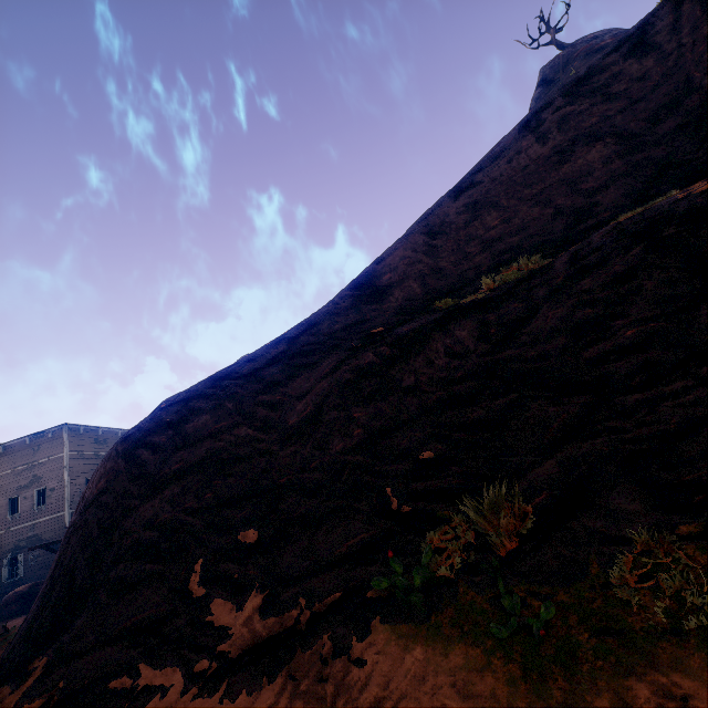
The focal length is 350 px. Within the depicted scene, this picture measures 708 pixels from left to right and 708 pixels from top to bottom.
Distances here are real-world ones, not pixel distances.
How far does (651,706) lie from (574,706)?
0.40m

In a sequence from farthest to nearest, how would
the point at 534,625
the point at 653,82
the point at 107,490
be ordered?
the point at 653,82 → the point at 107,490 → the point at 534,625

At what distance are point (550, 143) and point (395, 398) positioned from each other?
9.97 m

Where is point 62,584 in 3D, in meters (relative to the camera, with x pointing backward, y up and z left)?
(-6.88, -4.48, 5.66)

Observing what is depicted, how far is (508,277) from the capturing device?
859 centimetres

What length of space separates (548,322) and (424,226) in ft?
24.4

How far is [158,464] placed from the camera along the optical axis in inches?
313

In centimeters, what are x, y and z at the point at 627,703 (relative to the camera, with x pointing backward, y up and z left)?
(-205, -202, -158)

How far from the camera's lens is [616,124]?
32.6 feet

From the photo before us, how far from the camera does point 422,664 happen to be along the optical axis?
2850mm

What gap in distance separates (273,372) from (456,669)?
7.79 metres

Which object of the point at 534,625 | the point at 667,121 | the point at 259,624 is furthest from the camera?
the point at 667,121

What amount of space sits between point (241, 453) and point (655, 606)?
663cm

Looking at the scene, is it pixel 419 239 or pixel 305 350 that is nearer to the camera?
pixel 305 350

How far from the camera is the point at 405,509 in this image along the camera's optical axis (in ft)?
15.6

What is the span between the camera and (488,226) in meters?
11.1

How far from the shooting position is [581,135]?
10.4 metres

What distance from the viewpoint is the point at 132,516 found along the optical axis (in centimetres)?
700

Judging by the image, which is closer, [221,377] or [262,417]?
[262,417]

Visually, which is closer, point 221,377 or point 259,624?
point 259,624

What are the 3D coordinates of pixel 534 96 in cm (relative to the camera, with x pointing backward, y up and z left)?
(-1959, 1424, -1001)

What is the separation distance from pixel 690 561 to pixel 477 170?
43.8 feet

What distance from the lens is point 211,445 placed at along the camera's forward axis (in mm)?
7906
